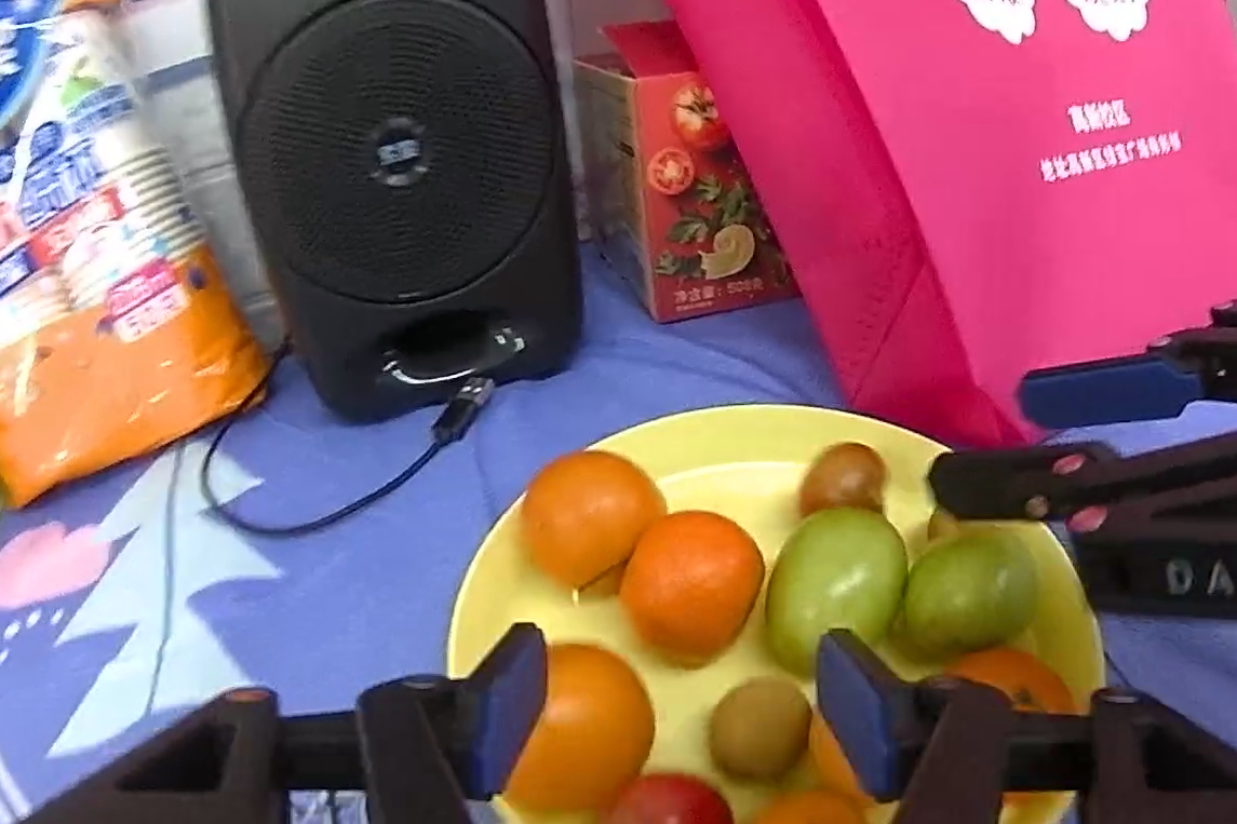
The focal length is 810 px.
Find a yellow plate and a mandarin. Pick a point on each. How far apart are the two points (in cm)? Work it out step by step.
Yellow plate: pixel (736, 460), depth ≈ 28.2 cm
Mandarin: pixel (694, 572), depth ≈ 20.4 cm
Gap across the image ≈ 3.2 cm
Depth gap = 28.2 − 20.4 = 7.8 cm
Distance = √(gap across the image² + depth gap²) = √(3.2² + 7.8²) = 8.4 cm
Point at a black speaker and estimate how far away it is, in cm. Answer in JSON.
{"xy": [388, 84], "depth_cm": 25.2}
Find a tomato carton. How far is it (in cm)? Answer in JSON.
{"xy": [676, 212], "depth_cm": 33.6}
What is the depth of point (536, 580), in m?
0.241
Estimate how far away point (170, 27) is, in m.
0.295
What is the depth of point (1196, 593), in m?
0.121
